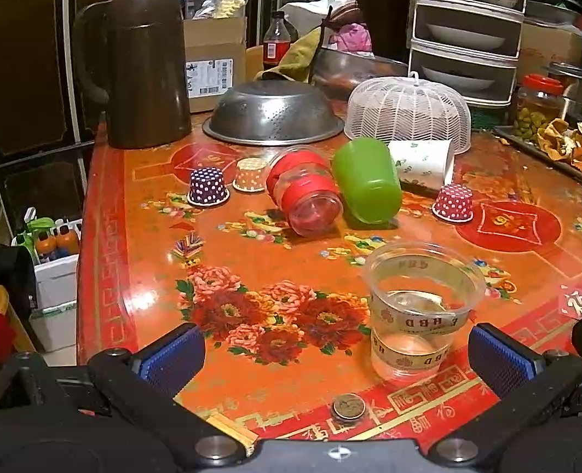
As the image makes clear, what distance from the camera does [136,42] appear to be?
22.21 inches

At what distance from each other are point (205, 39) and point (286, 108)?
25.5 centimetres

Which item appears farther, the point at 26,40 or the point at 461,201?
the point at 26,40

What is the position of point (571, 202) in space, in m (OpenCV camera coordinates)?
(0.414, -0.050, 0.500)

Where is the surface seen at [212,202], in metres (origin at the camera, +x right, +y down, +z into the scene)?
(-0.091, -0.039, 0.466)

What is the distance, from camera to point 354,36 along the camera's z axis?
2.702 ft

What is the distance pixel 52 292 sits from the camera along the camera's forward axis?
3.636ft

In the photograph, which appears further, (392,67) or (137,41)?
(392,67)

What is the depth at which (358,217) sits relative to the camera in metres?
0.421

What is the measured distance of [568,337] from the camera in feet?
0.936

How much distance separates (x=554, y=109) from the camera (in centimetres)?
63.1

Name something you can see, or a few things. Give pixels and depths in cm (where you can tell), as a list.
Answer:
- coin (347,407): 24.2 cm
- white mesh cover (408,109)
- green cup (368,180): 40.5 cm
- steel colander (273,114): 65.4 cm
- clear plastic cup (418,311)
- red cup (304,191): 38.3 cm

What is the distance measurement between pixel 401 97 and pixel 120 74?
45.5cm

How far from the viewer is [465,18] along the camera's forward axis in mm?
666

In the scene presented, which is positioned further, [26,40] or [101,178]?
[26,40]

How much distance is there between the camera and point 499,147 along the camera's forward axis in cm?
68.2

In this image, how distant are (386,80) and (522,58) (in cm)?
64.4

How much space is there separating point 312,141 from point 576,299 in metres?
0.471
